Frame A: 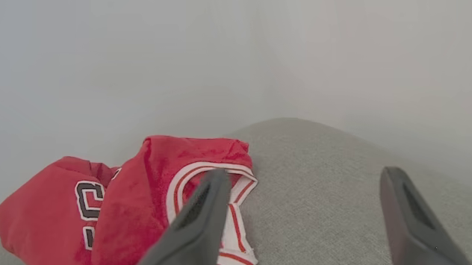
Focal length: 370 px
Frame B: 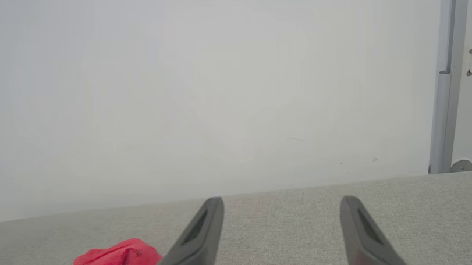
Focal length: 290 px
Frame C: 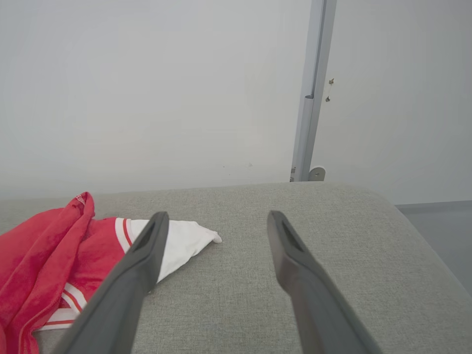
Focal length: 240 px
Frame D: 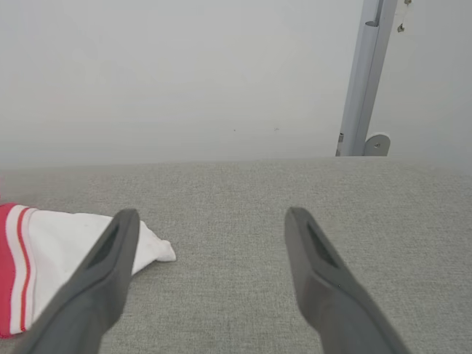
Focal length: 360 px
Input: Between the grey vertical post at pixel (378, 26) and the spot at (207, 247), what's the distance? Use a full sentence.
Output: The vector from the grey vertical post at pixel (378, 26) to the spot at (207, 247) has a length of 45 centimetres.
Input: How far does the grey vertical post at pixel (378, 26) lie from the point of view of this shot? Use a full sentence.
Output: From where the picture was taken, the grey vertical post at pixel (378, 26) is about 56 centimetres away.
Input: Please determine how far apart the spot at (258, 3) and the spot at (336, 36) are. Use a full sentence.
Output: The 3D distance between the spot at (258, 3) and the spot at (336, 36) comes to 12 centimetres.
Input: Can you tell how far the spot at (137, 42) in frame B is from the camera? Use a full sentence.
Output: Relative to the camera, the spot at (137, 42) in frame B sits at a depth of 54 centimetres.
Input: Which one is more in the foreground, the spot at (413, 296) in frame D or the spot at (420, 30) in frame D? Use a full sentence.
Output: For the spot at (413, 296) in frame D versus the spot at (420, 30) in frame D, closer to the camera is the spot at (413, 296) in frame D.
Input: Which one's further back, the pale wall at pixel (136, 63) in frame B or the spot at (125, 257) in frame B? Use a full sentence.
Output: Between the pale wall at pixel (136, 63) in frame B and the spot at (125, 257) in frame B, the more distant from the lens is the pale wall at pixel (136, 63) in frame B.
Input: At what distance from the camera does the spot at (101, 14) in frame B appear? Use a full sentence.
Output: In camera coordinates, the spot at (101, 14) in frame B has a depth of 53 centimetres.
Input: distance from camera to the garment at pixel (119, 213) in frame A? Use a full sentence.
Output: Measured from the camera, the garment at pixel (119, 213) in frame A is 33 centimetres away.
